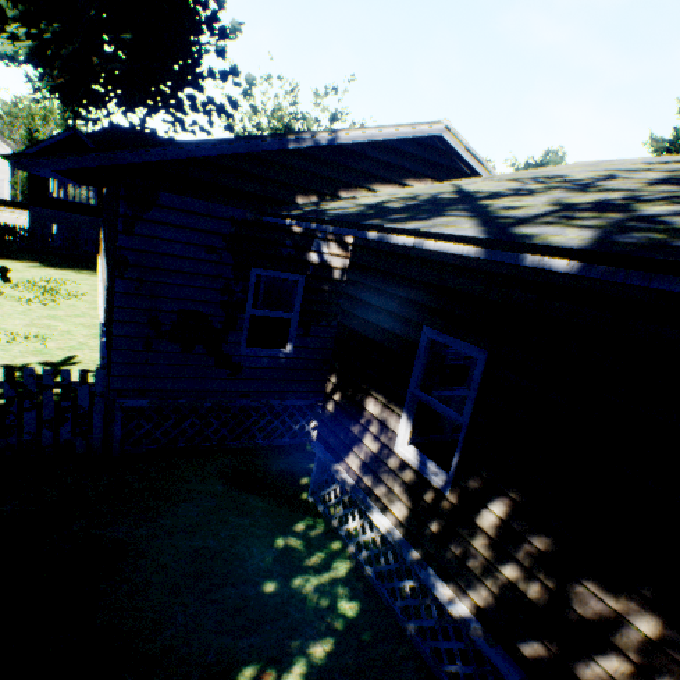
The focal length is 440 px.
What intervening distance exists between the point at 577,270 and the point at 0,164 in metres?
86.1

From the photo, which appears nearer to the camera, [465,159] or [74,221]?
[465,159]

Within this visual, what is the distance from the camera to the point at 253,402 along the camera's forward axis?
8.61 m

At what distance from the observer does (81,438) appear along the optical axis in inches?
295

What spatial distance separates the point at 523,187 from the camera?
17.8 ft

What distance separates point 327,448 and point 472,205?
14.3 feet

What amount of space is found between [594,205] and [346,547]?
544cm

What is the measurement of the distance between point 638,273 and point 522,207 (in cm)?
190

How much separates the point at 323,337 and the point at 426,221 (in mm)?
5666

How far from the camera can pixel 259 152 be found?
298 inches

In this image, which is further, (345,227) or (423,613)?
(423,613)

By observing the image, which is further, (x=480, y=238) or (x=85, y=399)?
(x=85, y=399)

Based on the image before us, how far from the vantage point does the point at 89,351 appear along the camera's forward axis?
507 inches

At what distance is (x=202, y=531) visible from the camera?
6.28 m

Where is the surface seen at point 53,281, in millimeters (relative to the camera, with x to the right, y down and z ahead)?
(-12901, -2594, 20827)

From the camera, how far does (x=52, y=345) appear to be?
12774 mm

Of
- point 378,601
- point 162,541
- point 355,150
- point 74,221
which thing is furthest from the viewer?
point 74,221

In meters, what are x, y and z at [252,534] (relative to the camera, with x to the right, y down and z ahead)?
(-1.28, 2.85, 6.40)

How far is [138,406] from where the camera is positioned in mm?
7843

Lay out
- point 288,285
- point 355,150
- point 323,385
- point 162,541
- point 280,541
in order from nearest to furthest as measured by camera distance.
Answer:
point 162,541, point 280,541, point 355,150, point 323,385, point 288,285

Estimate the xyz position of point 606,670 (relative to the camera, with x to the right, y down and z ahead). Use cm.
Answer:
(194, 241, 302)

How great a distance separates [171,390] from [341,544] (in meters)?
3.97

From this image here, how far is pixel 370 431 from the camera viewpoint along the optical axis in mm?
5973
